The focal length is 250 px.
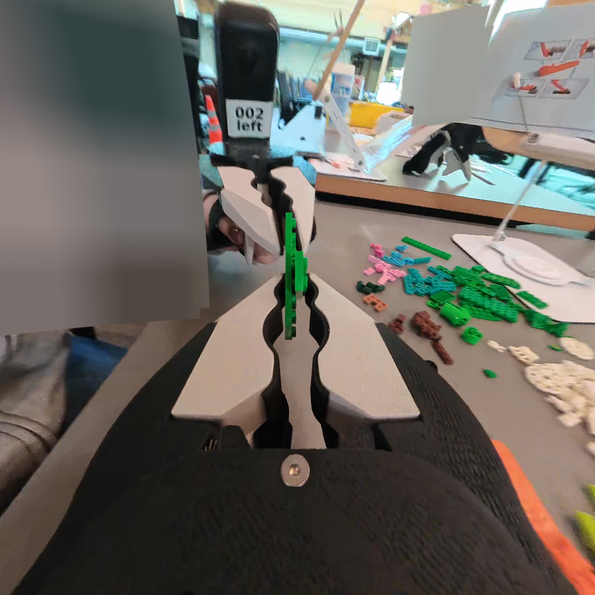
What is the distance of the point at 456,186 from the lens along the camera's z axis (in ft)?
1.88

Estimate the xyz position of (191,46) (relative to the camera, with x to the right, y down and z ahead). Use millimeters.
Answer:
(-454, -1082, 1074)

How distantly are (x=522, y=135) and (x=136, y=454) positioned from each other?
0.51 m

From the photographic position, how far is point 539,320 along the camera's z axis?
29.0 centimetres

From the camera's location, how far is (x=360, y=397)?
68mm

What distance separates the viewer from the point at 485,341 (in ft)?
0.87

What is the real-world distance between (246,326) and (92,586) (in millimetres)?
66

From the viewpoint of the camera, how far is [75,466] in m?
0.15

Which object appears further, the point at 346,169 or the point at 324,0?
the point at 324,0

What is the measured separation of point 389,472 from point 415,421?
18mm

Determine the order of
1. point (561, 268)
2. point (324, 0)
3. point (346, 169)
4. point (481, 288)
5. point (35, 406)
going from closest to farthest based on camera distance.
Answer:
point (35, 406), point (481, 288), point (561, 268), point (346, 169), point (324, 0)

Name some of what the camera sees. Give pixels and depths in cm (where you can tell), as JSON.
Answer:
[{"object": "orange traffic cone", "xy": [213, 121]}, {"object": "open instruction booklet", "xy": [547, 74], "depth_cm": 31.0}]

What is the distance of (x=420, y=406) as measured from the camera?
66 mm

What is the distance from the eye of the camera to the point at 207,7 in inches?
141.09

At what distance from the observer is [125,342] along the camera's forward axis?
71.9 centimetres

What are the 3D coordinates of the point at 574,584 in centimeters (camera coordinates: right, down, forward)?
(13.8, 14.3, 12.5)

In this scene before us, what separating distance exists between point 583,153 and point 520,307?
190 millimetres

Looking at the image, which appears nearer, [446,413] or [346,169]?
[446,413]
